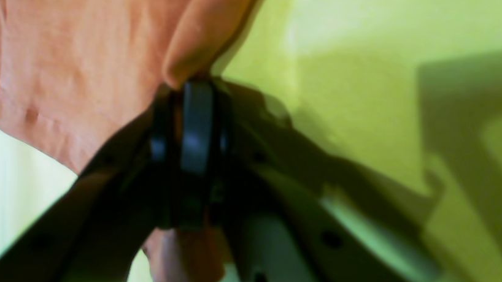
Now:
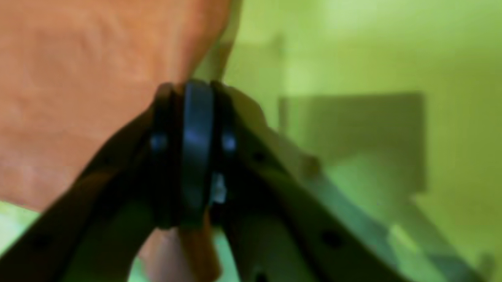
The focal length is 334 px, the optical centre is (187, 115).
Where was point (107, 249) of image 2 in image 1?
on the gripper
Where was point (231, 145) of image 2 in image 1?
on the gripper
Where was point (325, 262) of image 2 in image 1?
on the gripper
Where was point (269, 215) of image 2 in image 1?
on the gripper
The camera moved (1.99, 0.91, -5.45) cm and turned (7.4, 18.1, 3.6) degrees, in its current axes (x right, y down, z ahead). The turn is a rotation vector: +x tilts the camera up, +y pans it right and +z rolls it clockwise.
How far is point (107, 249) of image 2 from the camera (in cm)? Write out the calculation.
Match in image 1: it moves with the camera, so can't triangulate
Estimated depth ≈ 7.4 cm
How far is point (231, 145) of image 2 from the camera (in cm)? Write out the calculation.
Match in image 1: it moves with the camera, so can't triangulate
Estimated depth ≈ 8.8 cm
